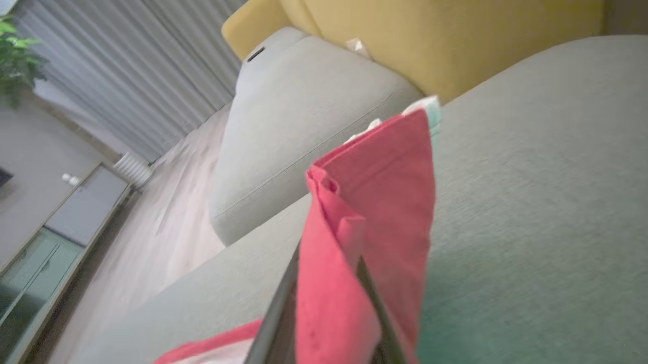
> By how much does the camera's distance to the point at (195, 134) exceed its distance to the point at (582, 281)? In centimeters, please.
306.5 centimeters.
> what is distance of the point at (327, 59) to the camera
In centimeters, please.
76.9 centimeters.
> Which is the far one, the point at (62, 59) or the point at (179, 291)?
The point at (62, 59).
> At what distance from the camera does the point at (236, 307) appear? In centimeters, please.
26.6 centimeters.
